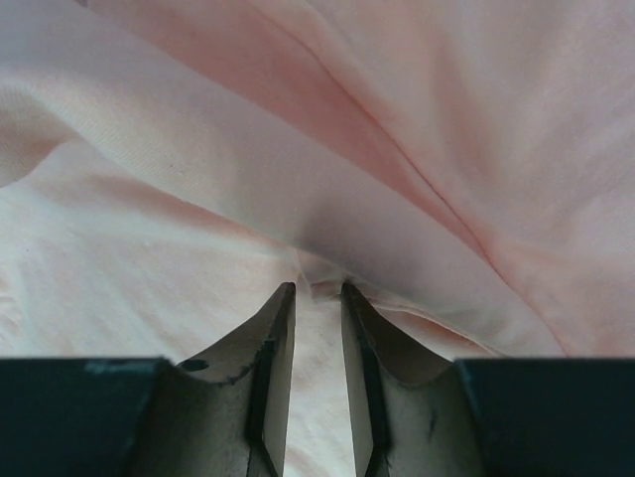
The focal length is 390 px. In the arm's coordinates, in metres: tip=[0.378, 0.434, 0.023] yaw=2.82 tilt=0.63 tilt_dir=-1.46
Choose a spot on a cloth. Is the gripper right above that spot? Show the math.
Cloth: at (203, 153)
Where the gripper would land: (318, 291)
Offset right in the image ≈ -0.017 m
Offset up in the image ≈ 0.055 m
Image right, in the arm's axes = (cos(yaw), sin(yaw)) = (cos(2.82), sin(2.82)) = (-0.949, 0.316)
Image up, in the arm's axes = (-sin(yaw), cos(yaw)) = (-0.316, -0.949)
Move = offset right × image right + offset up × image up = -0.017 × (-0.949, 0.316) + 0.055 × (-0.316, -0.949) = (-0.001, -0.058) m
Target = tip + move = (0.378, 0.434) + (-0.001, -0.058) = (0.377, 0.376) m
Length of the move = √((-0.001)² + (-0.058)²) = 0.058 m
Lined up (within 0.02 m)? 0.058 ≥ 0.02, so no
